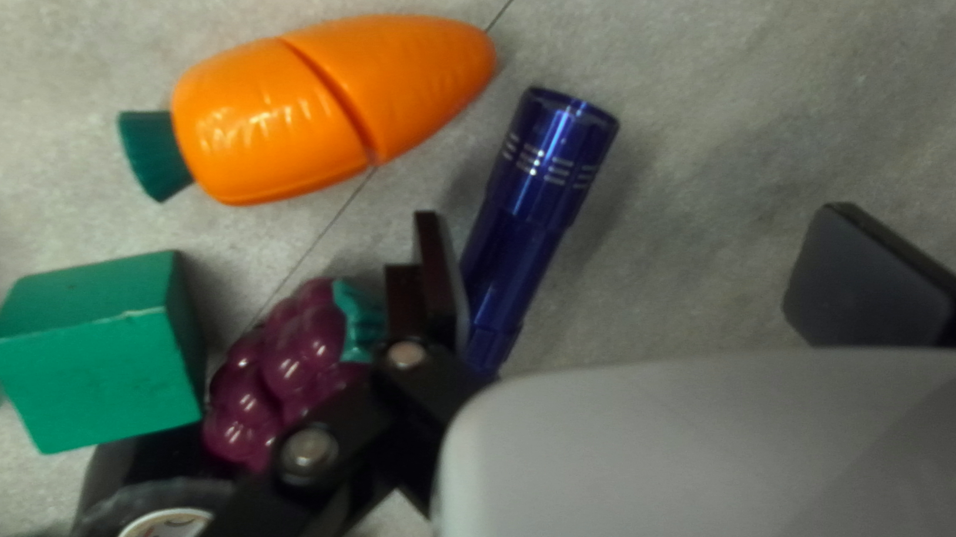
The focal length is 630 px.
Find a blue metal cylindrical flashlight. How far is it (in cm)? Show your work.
Location: (564, 131)
Endpoints: (479, 211), (555, 248)
Span in pixels = √((555 - 479)² + (248 - 211)²) = 85 px
Actual span ≈ 2.1 cm
Distance = focal length × actual span / span in pixels = 630 × 2.1 / 85 = 15.6 cm
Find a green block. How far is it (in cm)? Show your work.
Location: (94, 337)
Endpoints: (78, 267), (113, 440)
Span in pixels = √((113 - 78)² + (440 - 267)²) = 177 px
Actual span ≈ 4.3 cm
Distance = focal length × actual span / span in pixels = 630 × 4.3 / 177 = 15.3 cm
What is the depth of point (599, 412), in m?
0.076
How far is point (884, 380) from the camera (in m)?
0.079
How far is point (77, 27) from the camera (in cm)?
13.2
